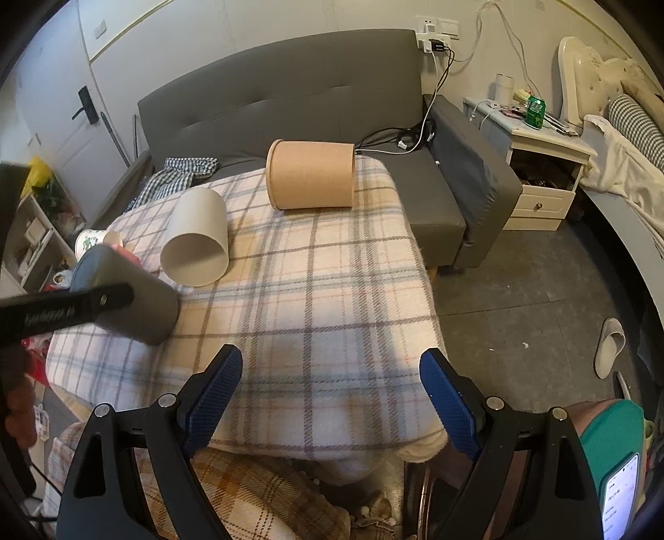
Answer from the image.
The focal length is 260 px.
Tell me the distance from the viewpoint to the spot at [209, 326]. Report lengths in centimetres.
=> 21.7 centimetres
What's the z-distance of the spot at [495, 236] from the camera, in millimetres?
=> 547 millimetres
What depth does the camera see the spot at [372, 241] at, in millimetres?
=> 255 millimetres
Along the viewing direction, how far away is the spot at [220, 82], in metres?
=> 0.674 metres
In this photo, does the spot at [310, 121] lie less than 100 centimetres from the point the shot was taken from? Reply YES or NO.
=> YES
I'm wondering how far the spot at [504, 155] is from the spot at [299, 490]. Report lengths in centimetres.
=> 98.8 centimetres
